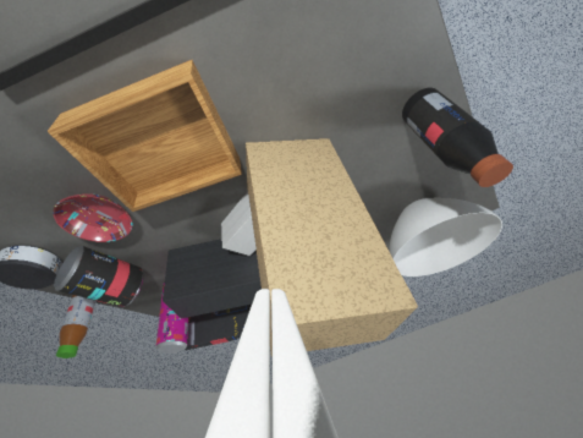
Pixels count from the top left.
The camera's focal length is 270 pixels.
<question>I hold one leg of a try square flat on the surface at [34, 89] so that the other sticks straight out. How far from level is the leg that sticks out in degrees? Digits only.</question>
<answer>90</answer>
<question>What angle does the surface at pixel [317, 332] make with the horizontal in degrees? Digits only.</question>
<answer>0</answer>
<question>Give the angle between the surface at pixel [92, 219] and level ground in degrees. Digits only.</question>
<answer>2</answer>
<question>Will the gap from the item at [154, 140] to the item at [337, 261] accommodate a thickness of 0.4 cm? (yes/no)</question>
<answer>Yes</answer>
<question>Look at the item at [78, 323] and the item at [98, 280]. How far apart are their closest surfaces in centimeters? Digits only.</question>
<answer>7.8</answer>
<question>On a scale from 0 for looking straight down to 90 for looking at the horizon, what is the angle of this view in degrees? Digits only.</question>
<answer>50</answer>
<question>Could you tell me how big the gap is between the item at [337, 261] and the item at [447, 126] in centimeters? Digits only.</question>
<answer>9.8</answer>
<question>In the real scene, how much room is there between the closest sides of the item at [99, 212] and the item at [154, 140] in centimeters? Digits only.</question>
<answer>2.1</answer>
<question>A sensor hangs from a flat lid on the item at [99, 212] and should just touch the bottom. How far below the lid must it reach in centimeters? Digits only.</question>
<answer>1.7</answer>
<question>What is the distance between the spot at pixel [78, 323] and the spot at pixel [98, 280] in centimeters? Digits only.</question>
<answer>14.9</answer>
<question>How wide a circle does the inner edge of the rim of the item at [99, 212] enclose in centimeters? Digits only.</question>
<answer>9.3</answer>
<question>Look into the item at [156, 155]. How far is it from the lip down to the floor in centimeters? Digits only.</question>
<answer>3.1</answer>
